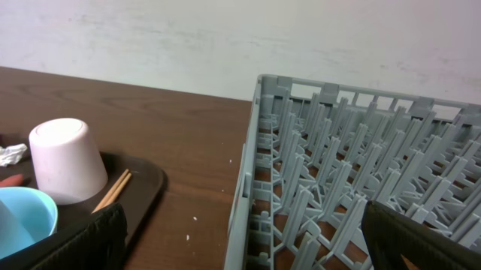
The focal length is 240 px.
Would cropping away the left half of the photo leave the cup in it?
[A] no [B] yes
A
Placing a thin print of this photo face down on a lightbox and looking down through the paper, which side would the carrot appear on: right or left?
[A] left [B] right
B
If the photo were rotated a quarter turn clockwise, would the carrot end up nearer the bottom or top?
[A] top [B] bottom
A
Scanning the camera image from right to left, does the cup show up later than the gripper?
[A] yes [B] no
A
